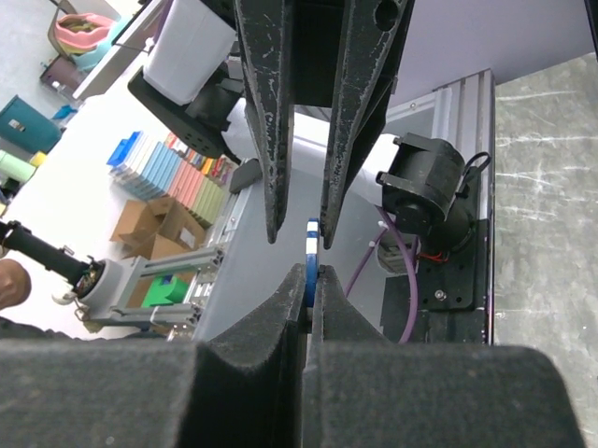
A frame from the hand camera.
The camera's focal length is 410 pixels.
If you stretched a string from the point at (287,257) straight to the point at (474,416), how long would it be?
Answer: Approximately 0.653 m
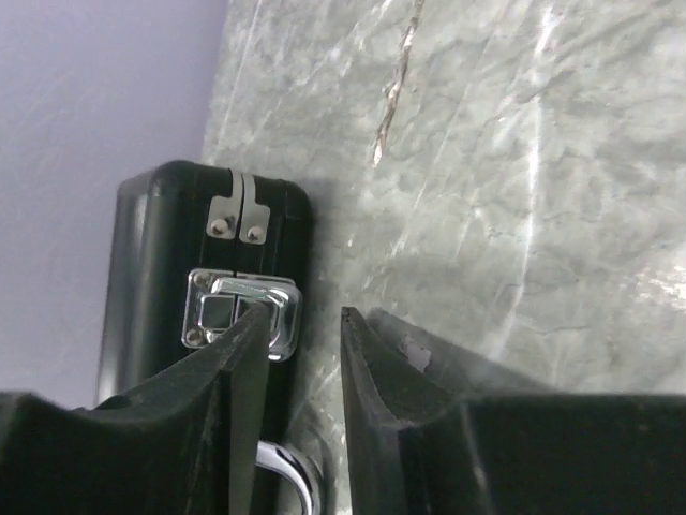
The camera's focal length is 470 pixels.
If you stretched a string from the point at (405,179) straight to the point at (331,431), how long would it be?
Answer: Approximately 0.091 m
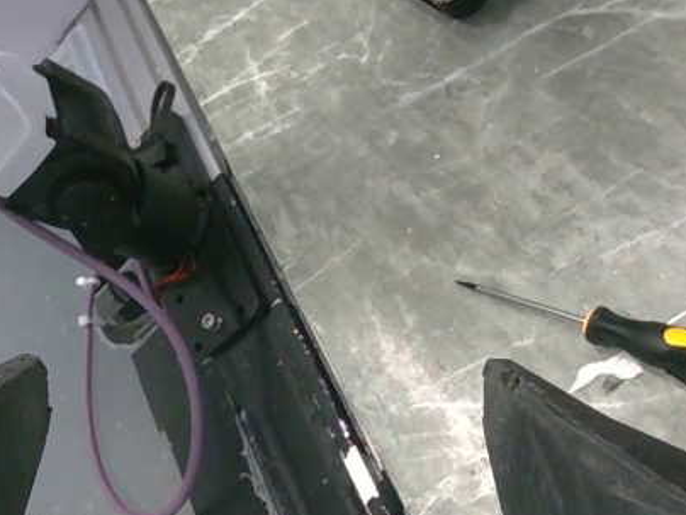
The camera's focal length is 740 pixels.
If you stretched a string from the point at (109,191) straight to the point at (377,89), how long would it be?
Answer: Approximately 0.174 m
